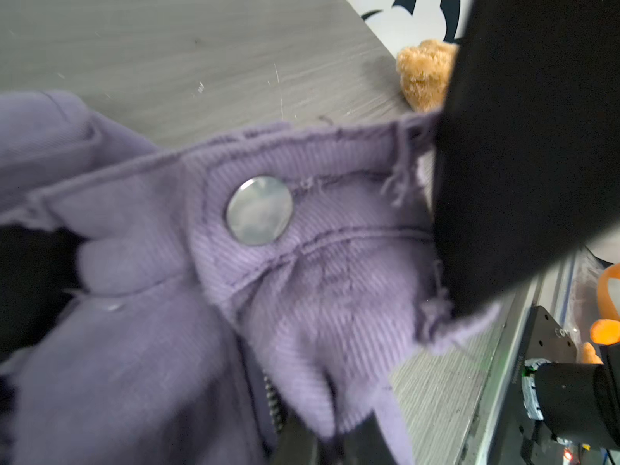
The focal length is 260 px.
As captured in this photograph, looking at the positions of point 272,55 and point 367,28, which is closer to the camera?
point 272,55

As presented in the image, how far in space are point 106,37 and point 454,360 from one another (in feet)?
1.44

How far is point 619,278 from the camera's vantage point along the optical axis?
13.50 inches

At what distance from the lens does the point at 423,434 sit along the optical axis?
0.22m

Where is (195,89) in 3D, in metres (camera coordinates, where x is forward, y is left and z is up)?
(0.257, 0.111, 0.131)

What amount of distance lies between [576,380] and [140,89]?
461 millimetres

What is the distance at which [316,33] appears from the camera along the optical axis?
371 mm

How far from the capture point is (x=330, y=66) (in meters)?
0.35

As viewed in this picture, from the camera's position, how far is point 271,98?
0.29 m

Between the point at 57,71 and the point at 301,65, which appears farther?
the point at 301,65

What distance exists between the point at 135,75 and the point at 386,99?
312 millimetres

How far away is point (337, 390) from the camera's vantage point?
6.7 cm

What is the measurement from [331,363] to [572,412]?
11.94 inches

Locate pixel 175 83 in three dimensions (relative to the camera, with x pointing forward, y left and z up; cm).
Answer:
(25.2, 12.7, 13.3)

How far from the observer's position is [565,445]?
0.829 ft

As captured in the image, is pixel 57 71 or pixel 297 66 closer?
pixel 57 71

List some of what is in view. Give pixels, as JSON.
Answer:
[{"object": "metal button", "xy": [260, 210]}]

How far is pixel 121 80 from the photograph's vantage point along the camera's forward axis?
0.23 metres
